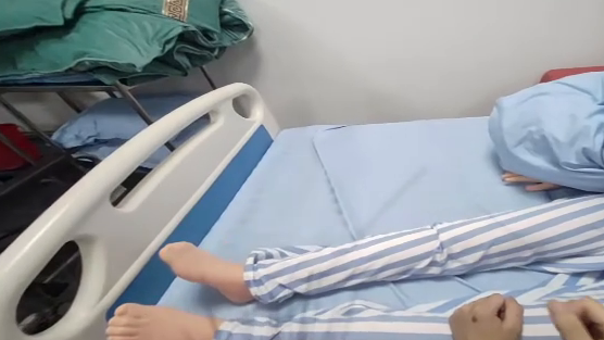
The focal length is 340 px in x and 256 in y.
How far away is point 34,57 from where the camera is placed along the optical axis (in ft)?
4.025

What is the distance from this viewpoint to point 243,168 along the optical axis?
98.7cm

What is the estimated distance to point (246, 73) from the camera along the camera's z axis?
5.037 feet

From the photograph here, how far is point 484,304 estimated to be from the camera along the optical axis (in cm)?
36.9

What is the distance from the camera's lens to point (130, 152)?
65.8 centimetres

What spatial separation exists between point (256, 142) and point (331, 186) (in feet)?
1.102

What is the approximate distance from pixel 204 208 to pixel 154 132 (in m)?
0.235

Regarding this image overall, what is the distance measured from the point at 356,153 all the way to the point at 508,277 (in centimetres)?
56.8

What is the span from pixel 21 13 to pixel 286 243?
1.046 m

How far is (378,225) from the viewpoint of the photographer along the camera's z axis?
0.701m

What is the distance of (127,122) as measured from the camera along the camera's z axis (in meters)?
1.651

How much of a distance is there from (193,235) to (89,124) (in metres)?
1.185

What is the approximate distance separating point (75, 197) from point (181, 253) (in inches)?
6.90

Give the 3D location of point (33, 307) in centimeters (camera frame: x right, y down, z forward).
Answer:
(-80.1, 56.6, 134.1)

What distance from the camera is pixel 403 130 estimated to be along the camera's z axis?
3.387 feet

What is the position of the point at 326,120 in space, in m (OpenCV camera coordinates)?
(0.126, -0.307, 1.600)

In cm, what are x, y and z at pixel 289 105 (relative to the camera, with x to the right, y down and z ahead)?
(-4.1, -41.8, 172.9)

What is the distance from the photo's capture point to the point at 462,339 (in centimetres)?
36.1
